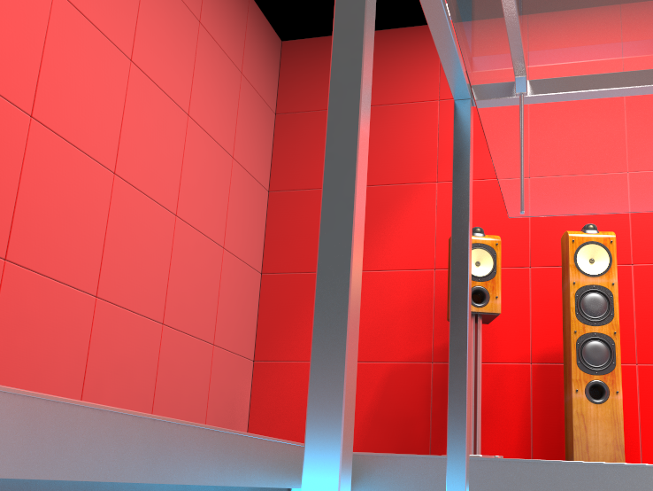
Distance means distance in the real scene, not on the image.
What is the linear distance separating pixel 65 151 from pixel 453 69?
2126 mm

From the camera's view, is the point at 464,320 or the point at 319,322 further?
the point at 464,320

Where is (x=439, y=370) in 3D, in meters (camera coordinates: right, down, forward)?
(0.58, 0.64, 4.01)

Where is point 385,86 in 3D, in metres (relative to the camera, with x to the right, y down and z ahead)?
(0.35, -0.93, 4.60)

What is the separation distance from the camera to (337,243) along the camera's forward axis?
522 mm

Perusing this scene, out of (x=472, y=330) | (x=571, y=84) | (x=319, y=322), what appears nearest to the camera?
(x=319, y=322)

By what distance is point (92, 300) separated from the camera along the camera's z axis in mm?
2965

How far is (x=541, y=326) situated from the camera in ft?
12.8

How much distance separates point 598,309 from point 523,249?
799 millimetres

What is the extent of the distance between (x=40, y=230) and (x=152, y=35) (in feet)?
3.80

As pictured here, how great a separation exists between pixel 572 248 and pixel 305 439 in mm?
3126

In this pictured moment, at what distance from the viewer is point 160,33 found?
3516mm

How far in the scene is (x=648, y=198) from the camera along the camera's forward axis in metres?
0.95

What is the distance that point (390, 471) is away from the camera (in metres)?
3.15

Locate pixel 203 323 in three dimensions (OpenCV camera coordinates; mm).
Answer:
(-590, 374, 3803)

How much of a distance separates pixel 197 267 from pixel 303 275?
2.64 ft

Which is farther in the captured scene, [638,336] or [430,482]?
[638,336]

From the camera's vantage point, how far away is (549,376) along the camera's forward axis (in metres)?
3.82

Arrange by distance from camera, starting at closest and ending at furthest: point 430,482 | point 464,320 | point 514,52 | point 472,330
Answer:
1. point 514,52
2. point 464,320
3. point 430,482
4. point 472,330

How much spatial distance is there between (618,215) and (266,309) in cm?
195

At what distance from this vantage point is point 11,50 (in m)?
2.60

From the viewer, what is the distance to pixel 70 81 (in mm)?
2892

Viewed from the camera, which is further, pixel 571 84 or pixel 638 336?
pixel 638 336
